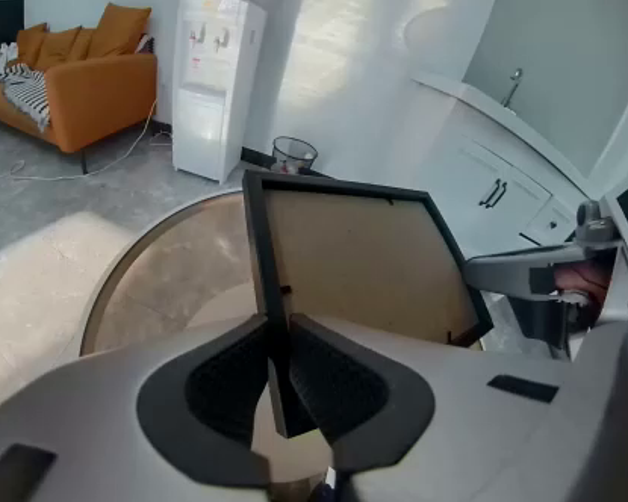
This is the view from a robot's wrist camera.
(1) What distance separates pixel (123, 262) from the camera?
Solution: 25.0 cm
(2) From the camera, how far is pixel (301, 171)?
Solution: 109.5 cm
(3) Is there an orange sofa in view?
Solution: Yes
